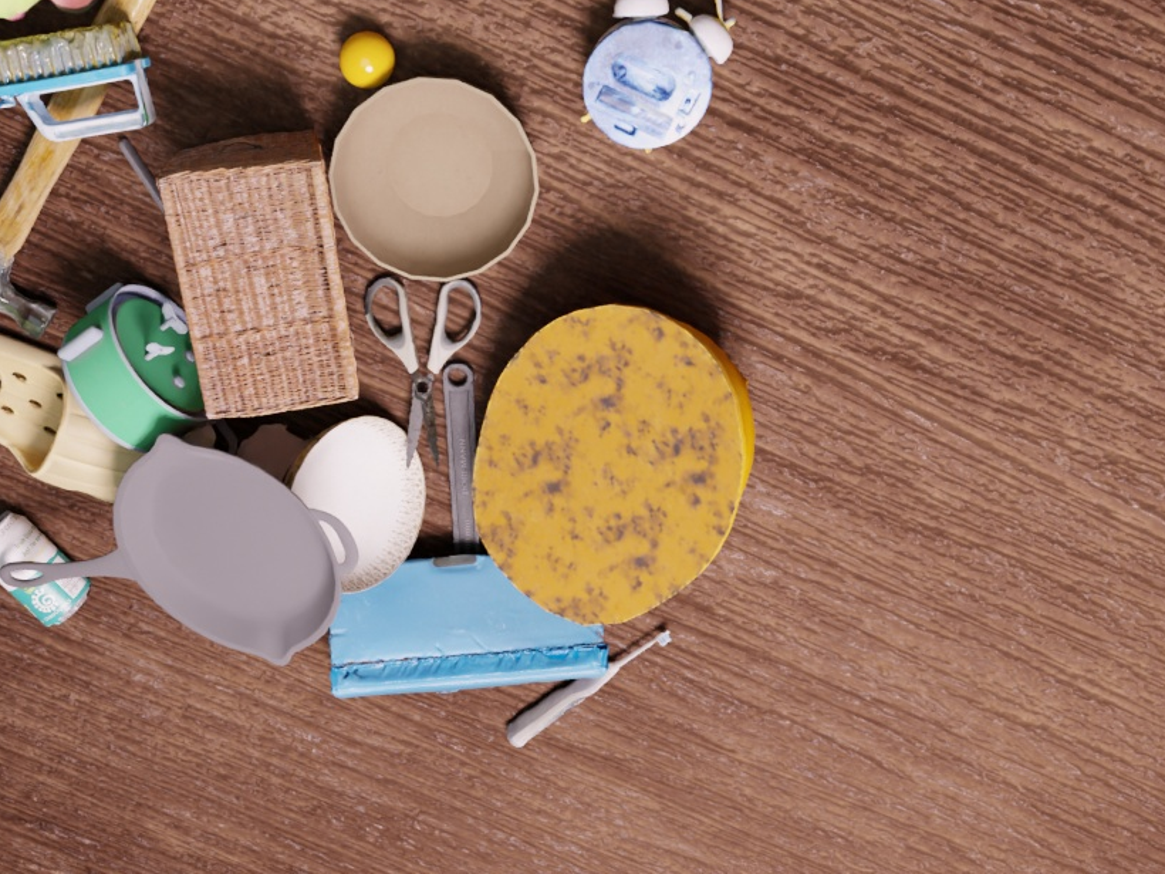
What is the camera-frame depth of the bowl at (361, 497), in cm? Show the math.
Opposite edges: (332, 427), (401, 564)
Actual size parallel to the image plane ≈ 12.6 cm
Size in pixels = √((401 - 332)² + (564 - 427)²) = 153 px
Focal length ≈ 1300 px
Distance from the camera = focal length · actual size / size in pixels = 1300 · 12.6 / 153 = 107.1 cm
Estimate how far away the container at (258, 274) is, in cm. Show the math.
Opposite edges: (234, 137), (281, 413)
Actual size parallel to the image plane ≈ 20.7 cm
Size in pixels = √((281 - 234)² + (413 - 137)²) = 280 px
Distance from the camera = focal length · actual size / size in pixels = 1300 · 20.7 / 280 = 96.1 cm
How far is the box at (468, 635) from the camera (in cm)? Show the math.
Opposite edges: (329, 645), (602, 628)
Actual size parallel to the image plane ≈ 23.3 cm
Size in pixels = √((602 - 329)² + (645 - 628)²) = 274 px
Distance from the camera = focal length · actual size / size in pixels = 1300 · 23.3 / 274 = 110.5 cm
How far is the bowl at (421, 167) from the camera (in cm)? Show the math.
Opposite edges: (329, 179), (538, 179)
Actual size parallel to the image plane ≈ 15.4 cm
Size in pixels = 538 - 329 = 209 px
Distance from the camera = focal length · actual size / size in pixels = 1300 · 15.4 / 209 = 95.8 cm
